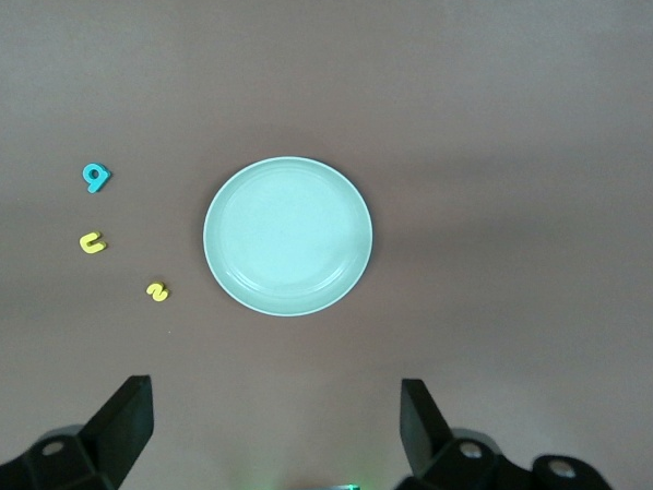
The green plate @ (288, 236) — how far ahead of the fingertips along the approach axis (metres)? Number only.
0.36
